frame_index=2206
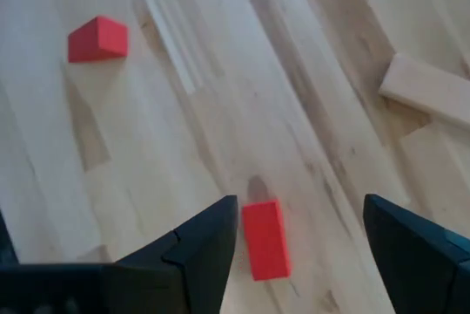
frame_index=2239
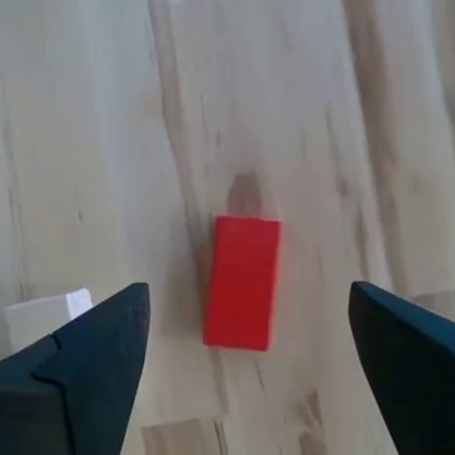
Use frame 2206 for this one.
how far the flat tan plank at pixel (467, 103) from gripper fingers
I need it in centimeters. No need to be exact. 18
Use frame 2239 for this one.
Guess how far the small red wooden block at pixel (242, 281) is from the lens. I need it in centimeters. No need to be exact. 19
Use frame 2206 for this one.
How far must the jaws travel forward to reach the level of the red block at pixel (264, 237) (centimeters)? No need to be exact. 9
